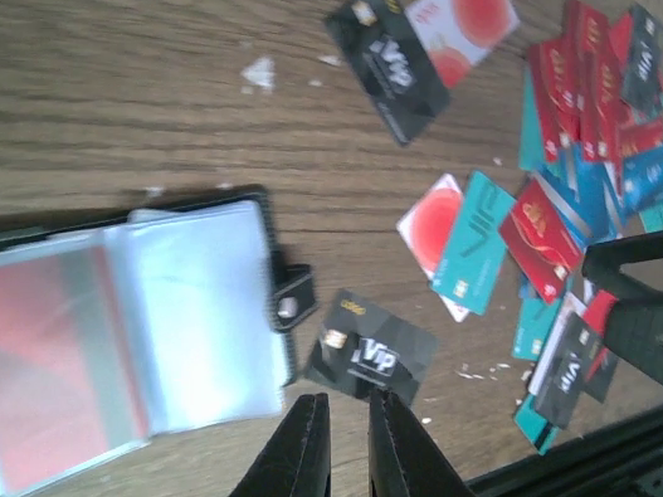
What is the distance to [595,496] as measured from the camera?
416mm

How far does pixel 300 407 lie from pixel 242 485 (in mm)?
23

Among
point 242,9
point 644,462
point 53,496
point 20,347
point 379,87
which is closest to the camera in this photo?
point 20,347

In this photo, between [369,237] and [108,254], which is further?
[369,237]

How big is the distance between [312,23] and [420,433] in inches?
9.26

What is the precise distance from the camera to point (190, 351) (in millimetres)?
224

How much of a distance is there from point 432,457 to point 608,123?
412 millimetres

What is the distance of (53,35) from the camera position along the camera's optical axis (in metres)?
0.199

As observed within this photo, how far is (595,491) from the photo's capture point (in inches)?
16.56

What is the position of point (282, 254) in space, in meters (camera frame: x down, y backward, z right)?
(0.003, -0.259, -0.025)

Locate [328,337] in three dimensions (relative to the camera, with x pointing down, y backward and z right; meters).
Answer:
(0.050, -0.277, -0.001)

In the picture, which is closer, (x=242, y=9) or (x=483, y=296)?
(x=242, y=9)

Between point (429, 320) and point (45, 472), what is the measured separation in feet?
0.708

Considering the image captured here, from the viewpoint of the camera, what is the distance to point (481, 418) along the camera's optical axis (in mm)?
348

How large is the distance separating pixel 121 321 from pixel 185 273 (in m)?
0.033

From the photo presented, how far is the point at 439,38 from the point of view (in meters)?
0.300

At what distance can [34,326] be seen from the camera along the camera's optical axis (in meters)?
0.192

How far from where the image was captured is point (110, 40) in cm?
21.0

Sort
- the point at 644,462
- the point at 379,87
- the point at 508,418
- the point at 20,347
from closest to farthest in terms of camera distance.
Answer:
1. the point at 20,347
2. the point at 379,87
3. the point at 508,418
4. the point at 644,462

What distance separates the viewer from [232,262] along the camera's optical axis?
0.764 ft

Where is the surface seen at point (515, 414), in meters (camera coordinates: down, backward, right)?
(0.125, -0.367, 0.139)

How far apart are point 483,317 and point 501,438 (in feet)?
0.319
